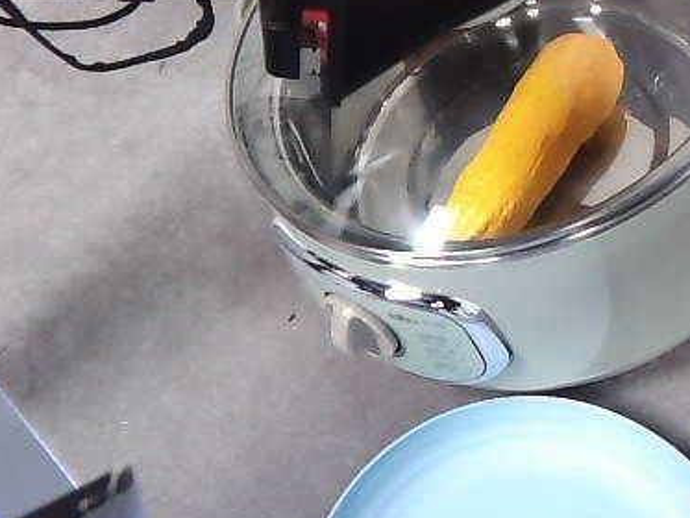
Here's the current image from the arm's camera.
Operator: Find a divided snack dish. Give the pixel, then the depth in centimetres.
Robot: I don't see a divided snack dish.
